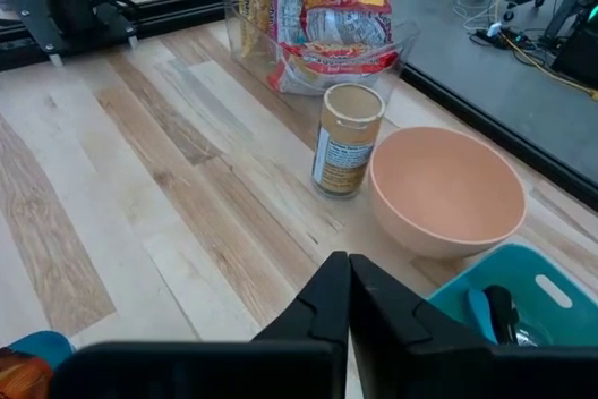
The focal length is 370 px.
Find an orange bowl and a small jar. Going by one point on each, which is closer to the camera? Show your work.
Orange bowl: pixel (447, 189), depth ≈ 40.9 cm
Small jar: pixel (346, 138), depth ≈ 34.0 cm
Depths: 34.0 < 40.9
Closer: small jar
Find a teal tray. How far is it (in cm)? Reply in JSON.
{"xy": [529, 298], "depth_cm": 33.5}
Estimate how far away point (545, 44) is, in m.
2.675
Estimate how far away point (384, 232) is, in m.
0.390
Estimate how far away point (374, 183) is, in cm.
32.9
